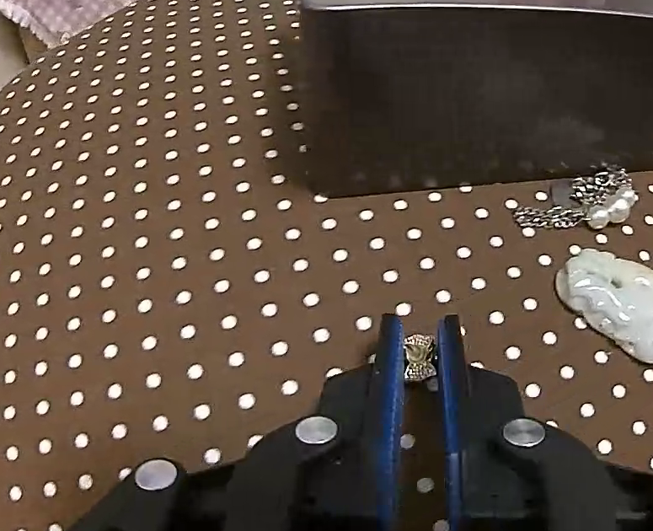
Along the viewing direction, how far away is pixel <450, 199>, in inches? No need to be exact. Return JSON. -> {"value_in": 6}
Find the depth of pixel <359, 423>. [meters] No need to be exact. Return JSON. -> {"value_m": 0.09}
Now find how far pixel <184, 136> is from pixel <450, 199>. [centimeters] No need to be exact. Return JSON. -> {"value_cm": 10}
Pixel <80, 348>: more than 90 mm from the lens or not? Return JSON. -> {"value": true}
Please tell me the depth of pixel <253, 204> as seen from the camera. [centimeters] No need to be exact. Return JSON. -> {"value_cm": 17}
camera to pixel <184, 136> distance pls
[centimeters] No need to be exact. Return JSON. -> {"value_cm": 19}
